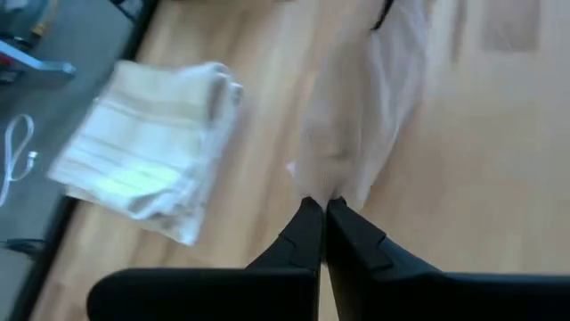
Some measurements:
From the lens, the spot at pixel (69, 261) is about 391 mm away.
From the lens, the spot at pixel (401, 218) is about 258 mm away.
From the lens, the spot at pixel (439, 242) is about 242 mm away.
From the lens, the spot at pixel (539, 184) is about 228 mm away.
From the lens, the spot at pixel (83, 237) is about 395 mm away.
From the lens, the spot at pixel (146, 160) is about 353 mm away.
